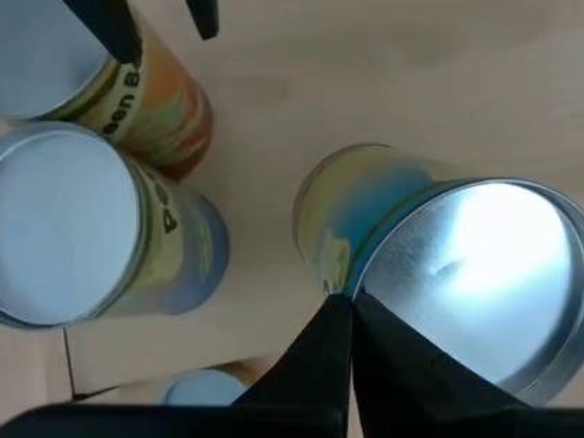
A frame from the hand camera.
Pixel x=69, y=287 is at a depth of 5.8 inches.
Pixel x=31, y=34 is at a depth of 6.4 inches.
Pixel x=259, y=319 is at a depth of 9.0 inches.
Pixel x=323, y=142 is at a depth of 9.4 inches.
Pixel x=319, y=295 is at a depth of 8.9 inches.
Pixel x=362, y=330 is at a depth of 3.4 inches.
